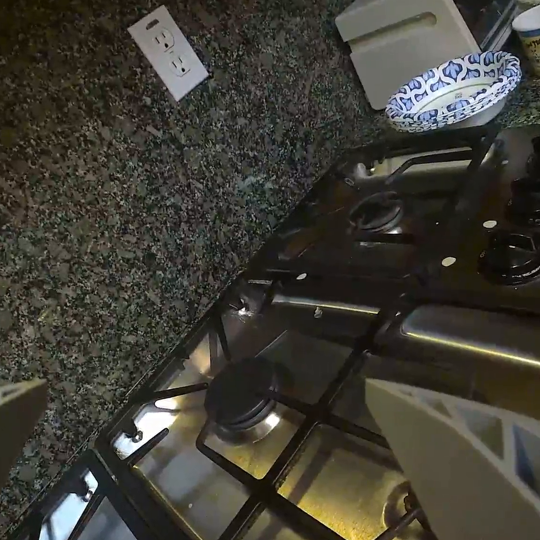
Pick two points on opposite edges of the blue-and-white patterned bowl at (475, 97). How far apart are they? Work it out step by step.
Actual size ≈ 17.4 cm
Edges: (388, 102), (518, 82)
Size in pixels = √((518 − 388)² + (102 − 82)²) = 132 px
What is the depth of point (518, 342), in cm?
33.8
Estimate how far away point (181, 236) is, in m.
0.64
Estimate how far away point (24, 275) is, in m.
0.53
